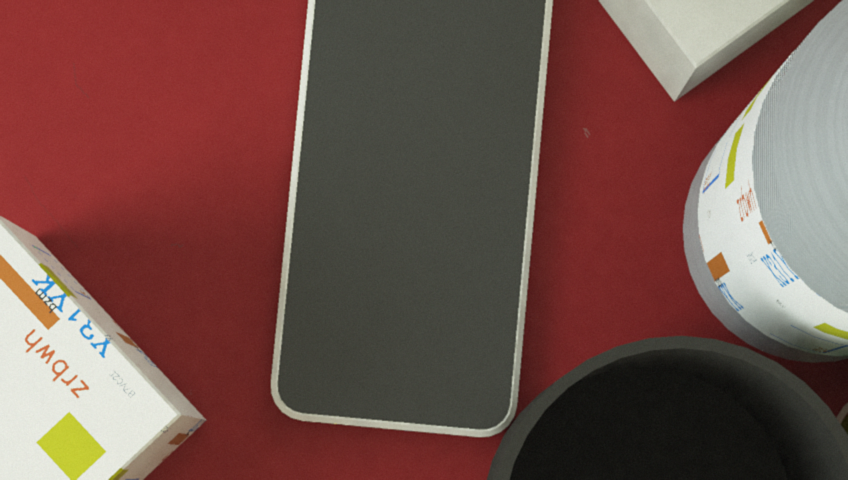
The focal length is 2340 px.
Q: From the camera's point of view, is point (843,316) more than 0.3 meters away? Answer yes or no.
A: yes
Q: Which is closest to the camera between point (356,387) and point (522,428)?
A: point (522,428)
Q: Estimate how far from the lens point (353,57) is. Give it in m. Digits only.
A: 0.674
Q: Would you say point (421,128) is behind point (829,40), depth-wise, from the camera's view? Answer yes or no.
A: yes
Q: Guess how far point (597,319) is from the lens. Give it in m. Digits only.
A: 0.674
Q: If you measured straight from point (597,319) to point (829,40) with a ruler, what would you get? Give it in m. Digits only.
A: 0.203
